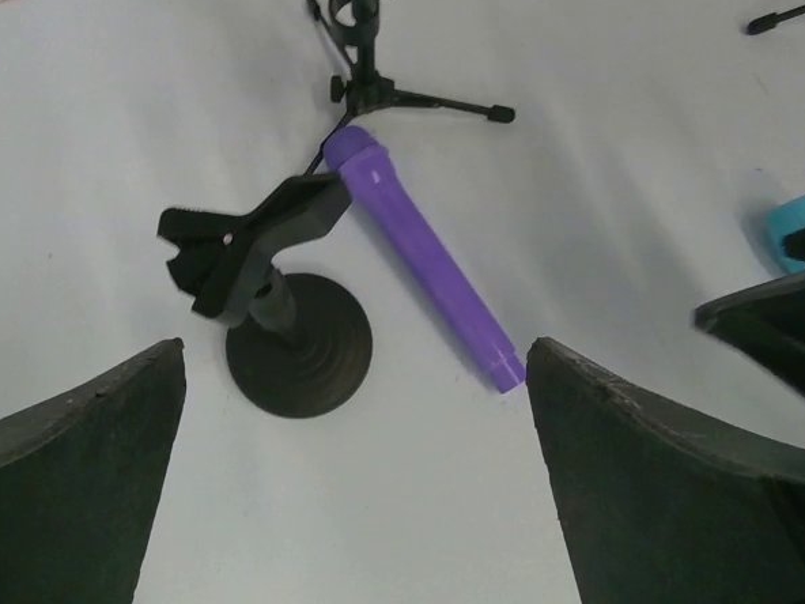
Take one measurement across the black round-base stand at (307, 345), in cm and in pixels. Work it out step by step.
Physical size ~ 10.7 cm
Edge pixels: (251, 401), (355, 299)
Size in the image = sqrt((355 - 251)**2 + (401 - 299)**2) = 146 px
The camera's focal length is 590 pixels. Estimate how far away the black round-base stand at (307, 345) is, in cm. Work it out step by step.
Distance from the camera = focal length * physical size / size in the image = 590 * 10.7 / 146 = 43.2 cm
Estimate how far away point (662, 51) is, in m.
0.516
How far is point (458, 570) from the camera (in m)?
0.401
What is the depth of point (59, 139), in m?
0.505
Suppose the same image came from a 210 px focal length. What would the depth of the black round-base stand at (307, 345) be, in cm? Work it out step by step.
Distance from the camera = focal length * physical size / size in the image = 210 * 10.7 / 146 = 15.4 cm
